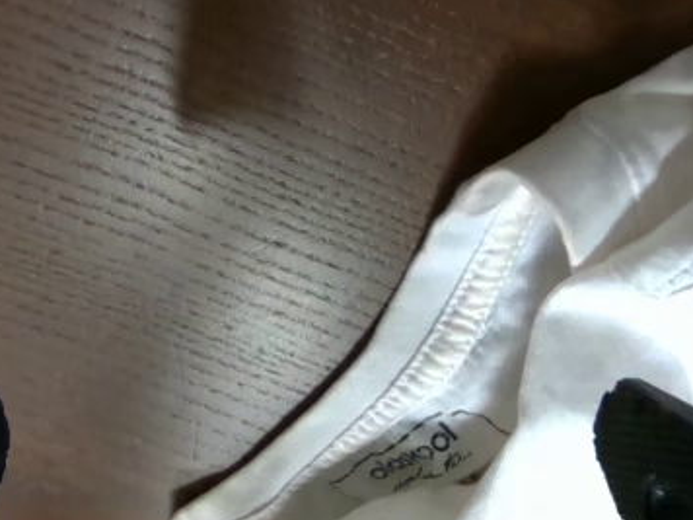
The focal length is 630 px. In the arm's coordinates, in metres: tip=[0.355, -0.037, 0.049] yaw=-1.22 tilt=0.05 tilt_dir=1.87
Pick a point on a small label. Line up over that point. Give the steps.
Small label: pixel (442, 450)
Going straight down, the gripper lands at: (311, 223)
Gap right in the image ≈ 0.036 m
Gap up in the image ≈ -0.067 m
Image right, in the arm's axes = (cos(yaw), sin(yaw)) = (cos(-1.22), sin(-1.22)) = (0.344, -0.939)
Image up, in the arm's axes = (-sin(yaw), cos(yaw)) = (0.939, 0.344)
Move = gap right × image right + gap up × image up = 0.036 × (0.344, -0.939) + (-0.067) × (0.939, 0.344) = (-0.051, -0.057) m
Goal = tip + move = (0.355, -0.037) + (-0.051, -0.057) = (0.304, -0.094) m
Distance to move = √((-0.051)² + (-0.057)²) = 0.076 m
Lined up already (within 0.02 m)? 0.076 ≥ 0.02, so no
